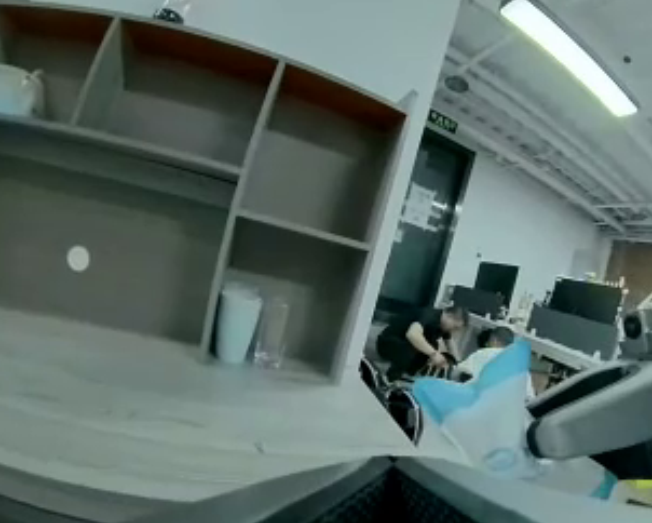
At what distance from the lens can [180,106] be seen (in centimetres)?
64.1

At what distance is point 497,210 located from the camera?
377.0 cm

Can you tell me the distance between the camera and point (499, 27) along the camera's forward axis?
6.440 feet

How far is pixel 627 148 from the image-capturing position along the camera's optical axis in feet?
8.191

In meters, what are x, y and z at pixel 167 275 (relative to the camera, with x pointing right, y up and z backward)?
(-0.327, -0.024, -0.662)

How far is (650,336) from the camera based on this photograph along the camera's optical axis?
0.148 m

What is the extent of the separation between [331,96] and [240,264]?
0.388 meters

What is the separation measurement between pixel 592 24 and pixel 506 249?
110.98 inches

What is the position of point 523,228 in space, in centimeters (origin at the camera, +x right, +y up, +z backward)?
(260.0, 50.7, -385.1)

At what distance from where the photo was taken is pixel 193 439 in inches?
13.64

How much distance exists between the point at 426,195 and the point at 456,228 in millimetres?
535

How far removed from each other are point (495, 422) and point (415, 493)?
9.9cm

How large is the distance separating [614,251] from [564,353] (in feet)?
13.519

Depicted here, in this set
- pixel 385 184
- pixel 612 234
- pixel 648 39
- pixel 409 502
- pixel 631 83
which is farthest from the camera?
pixel 612 234

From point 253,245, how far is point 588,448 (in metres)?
0.655

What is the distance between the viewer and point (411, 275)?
12.027ft

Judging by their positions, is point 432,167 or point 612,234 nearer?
point 432,167

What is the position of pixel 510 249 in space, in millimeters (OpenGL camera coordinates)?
(2390, 202, -3832)

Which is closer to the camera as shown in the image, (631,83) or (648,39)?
(648,39)

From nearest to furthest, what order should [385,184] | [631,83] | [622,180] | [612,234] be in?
1. [385,184]
2. [631,83]
3. [622,180]
4. [612,234]

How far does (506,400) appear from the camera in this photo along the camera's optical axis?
149mm

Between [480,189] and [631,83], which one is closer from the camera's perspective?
[631,83]

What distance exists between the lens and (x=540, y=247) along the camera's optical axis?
12.869 ft
